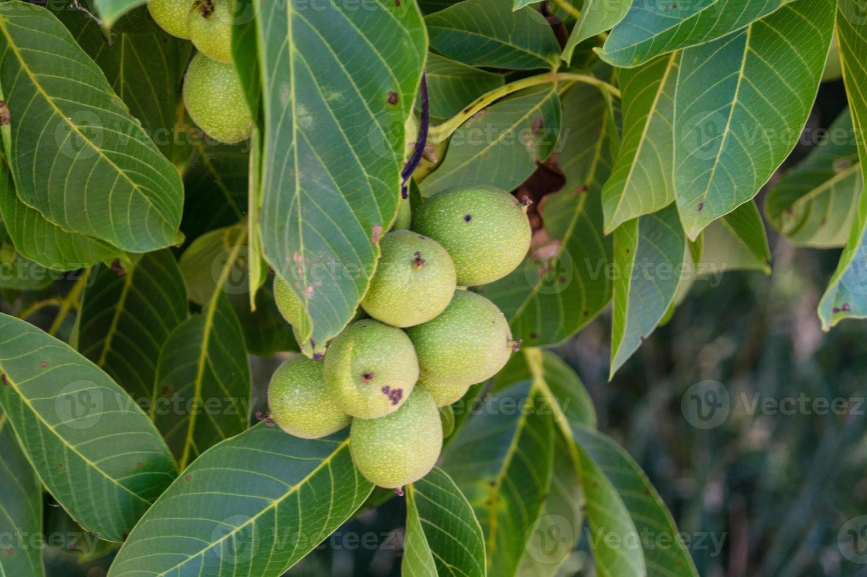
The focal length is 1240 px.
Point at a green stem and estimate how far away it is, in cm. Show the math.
Position in the image: (505, 91)
Opposite edges: (431, 128), (609, 84)
Apparent span = √((609 - 431)² + (128 - 84)²) = 183 px
True span ≈ 7.7 cm
Distance = focal length · true span / apparent span = 1240 · 7.7 / 183 = 52.2 cm
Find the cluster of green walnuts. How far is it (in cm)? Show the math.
Position in the image: (409, 337)
Opposite edges: (323, 435), (507, 194)
Apparent span = √((507 - 323)² + (435 - 194)²) = 303 px
True span ≈ 11.7 cm
Distance = focal length · true span / apparent span = 1240 · 11.7 / 303 = 47.9 cm
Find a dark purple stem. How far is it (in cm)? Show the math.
Position in the image: (418, 141)
Opposite edges: (405, 198), (426, 75)
Apparent span = √((426 - 405)² + (198 - 75)²) = 125 px
True span ≈ 4.7 cm
Distance = focal length · true span / apparent span = 1240 · 4.7 / 125 = 46.6 cm
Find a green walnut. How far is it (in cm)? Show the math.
Position in the image: (477, 231)
Opposite edges: (423, 202), (523, 257)
Apparent span = √((523 - 423)² + (257 - 202)²) = 114 px
True span ≈ 4.5 cm
Distance = focal length · true span / apparent span = 1240 · 4.5 / 114 = 48.9 cm
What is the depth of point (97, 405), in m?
0.51
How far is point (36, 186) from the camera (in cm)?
49.9
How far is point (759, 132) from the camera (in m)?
0.50
